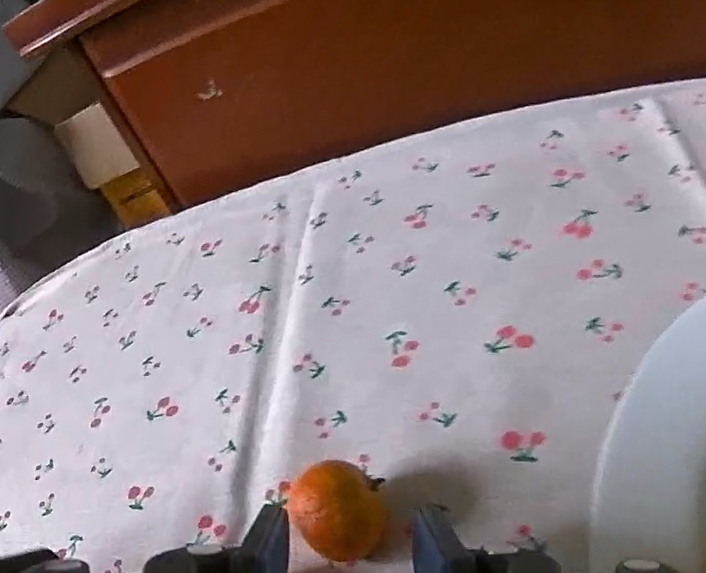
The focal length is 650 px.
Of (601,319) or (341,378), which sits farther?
(341,378)

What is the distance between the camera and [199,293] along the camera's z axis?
33.7 centimetres

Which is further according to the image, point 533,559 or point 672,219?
point 672,219

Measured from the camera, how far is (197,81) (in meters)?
0.356

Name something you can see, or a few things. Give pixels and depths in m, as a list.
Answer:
- orange (339,509): 0.183 m

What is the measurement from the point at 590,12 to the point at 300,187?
0.189 m

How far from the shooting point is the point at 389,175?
0.347m

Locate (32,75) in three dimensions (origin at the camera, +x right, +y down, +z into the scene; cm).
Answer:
(-32.3, -22.5, 58.0)

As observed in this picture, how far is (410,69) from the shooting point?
0.340 metres

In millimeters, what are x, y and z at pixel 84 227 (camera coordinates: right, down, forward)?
(-262, -63, 596)

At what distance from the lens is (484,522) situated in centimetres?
18.8

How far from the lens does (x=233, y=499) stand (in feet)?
0.753

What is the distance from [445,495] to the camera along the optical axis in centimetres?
19.9

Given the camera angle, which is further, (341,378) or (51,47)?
(51,47)

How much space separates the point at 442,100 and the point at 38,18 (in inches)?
9.27

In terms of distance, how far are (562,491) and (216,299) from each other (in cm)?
20.4

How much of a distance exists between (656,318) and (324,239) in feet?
0.552

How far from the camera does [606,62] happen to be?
0.320m
